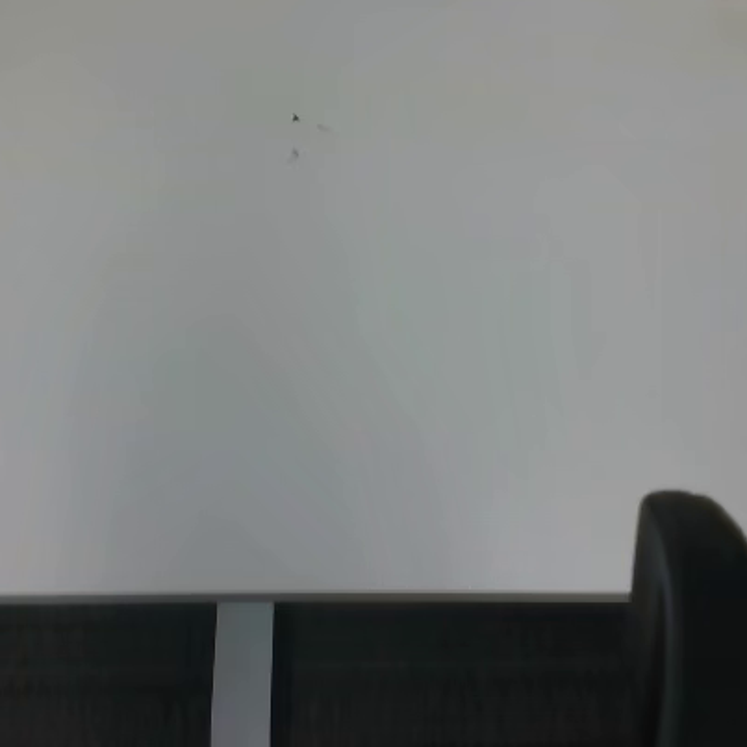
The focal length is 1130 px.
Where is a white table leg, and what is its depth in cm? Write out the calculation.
Location: (240, 710)
Edge pixels: (214, 673), (272, 675)
Size in pixels = √((272 - 214)² + (675 - 673)²) = 58 px
Physical size ≈ 6.9 cm
Depth = focal length × physical size / size in pixels = 1130 × 6.9 / 58 = 134.4 cm
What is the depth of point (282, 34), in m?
0.594
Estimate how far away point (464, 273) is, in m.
0.529
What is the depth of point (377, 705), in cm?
135.4
